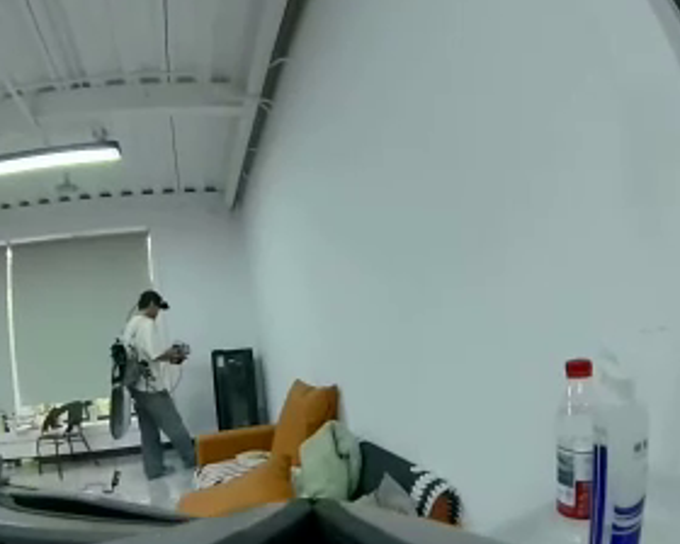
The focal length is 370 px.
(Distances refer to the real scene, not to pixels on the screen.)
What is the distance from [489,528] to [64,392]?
14.397 ft

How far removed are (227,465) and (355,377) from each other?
1.083 m

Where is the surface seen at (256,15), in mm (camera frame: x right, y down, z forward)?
(-465, -1521, 1947)

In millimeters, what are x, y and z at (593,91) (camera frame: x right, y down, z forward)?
(398, -294, 502)

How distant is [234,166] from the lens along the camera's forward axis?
3.328m

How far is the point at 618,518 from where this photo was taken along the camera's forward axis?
0.948ft

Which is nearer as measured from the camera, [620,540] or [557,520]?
[620,540]

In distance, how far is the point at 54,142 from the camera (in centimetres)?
252.4

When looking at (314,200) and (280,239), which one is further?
(280,239)

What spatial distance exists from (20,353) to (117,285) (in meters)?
1.412

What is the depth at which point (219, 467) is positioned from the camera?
1831mm

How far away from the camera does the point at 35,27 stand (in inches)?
59.31

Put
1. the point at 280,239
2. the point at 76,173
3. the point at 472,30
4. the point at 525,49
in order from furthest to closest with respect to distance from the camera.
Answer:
the point at 76,173 > the point at 280,239 > the point at 472,30 > the point at 525,49

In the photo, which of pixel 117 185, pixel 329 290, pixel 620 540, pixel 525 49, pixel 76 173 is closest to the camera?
pixel 620 540

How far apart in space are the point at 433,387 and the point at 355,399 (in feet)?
1.835

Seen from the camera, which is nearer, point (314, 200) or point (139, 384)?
point (314, 200)

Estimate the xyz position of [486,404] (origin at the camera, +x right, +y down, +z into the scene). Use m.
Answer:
(0.331, 0.287, 0.756)

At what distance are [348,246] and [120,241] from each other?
139.52 inches

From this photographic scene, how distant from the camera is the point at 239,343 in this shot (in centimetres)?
389.6

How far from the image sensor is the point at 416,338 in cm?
101.9

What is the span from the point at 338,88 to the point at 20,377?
441.3 cm

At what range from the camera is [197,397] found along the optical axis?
12.000 feet

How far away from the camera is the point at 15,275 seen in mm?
3371
